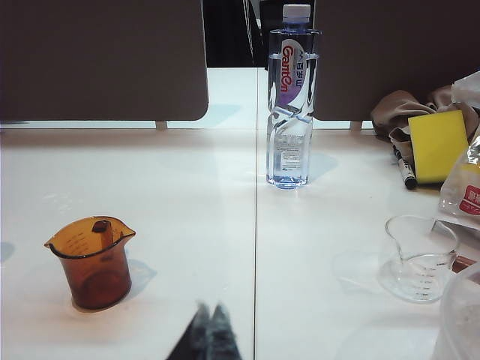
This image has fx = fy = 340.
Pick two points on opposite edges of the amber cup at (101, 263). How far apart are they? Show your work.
Physical size ≈ 8.1 cm
Endpoints: (80, 219), (119, 300)
Size in the image = √((119 - 80)² + (300 - 219)²) = 90 px
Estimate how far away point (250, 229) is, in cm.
39.9
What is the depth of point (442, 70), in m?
0.618
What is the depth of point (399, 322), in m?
0.280
